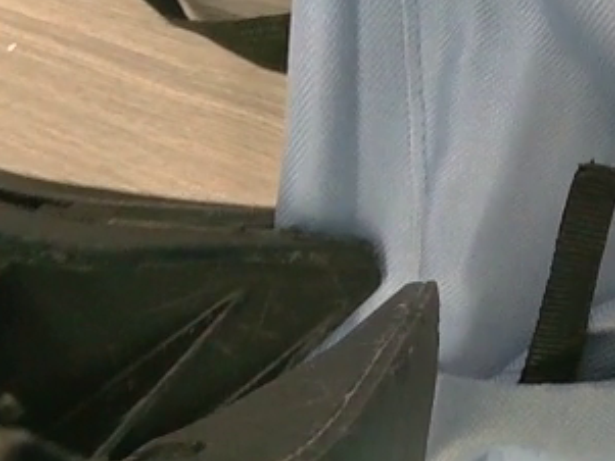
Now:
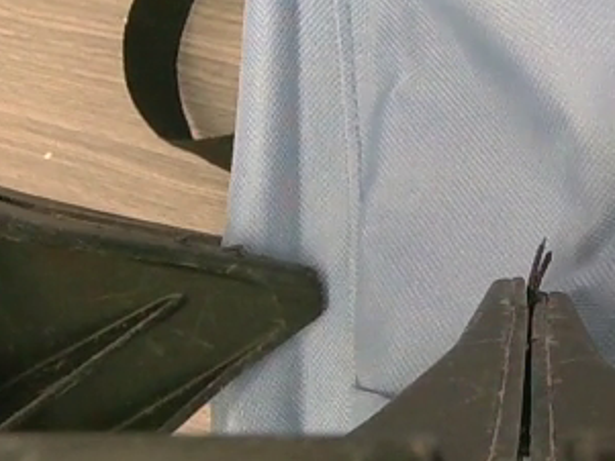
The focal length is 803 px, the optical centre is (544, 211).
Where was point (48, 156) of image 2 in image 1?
[12, 47]
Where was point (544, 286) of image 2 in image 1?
moved
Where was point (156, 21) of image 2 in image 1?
out of view
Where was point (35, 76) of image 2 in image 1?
out of view
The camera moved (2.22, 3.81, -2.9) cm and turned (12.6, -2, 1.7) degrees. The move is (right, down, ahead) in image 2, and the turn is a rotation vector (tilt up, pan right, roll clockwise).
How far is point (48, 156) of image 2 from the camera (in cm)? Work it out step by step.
In image 1: (12, 47)
Lens distortion: too large to triangulate
Depth ≈ 36.5 cm
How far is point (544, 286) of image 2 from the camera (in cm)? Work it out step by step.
In image 1: it moved, so can't triangulate
Depth ≈ 17.4 cm
